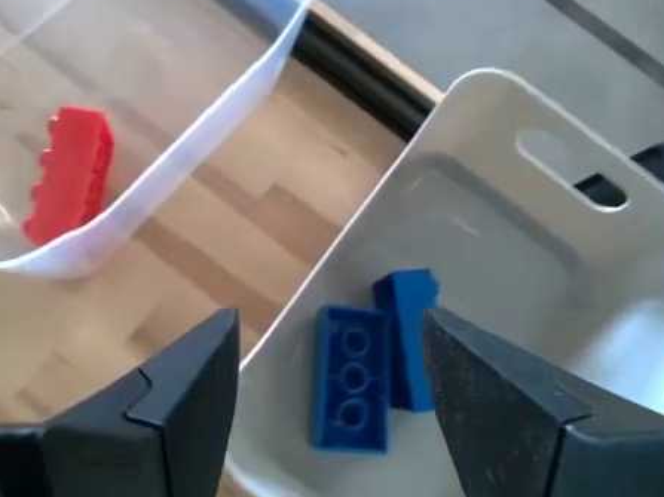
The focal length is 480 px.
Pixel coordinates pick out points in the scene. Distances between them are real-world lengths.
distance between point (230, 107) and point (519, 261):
181 millimeters
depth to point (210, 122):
216 millimeters
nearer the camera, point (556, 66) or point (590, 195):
point (590, 195)
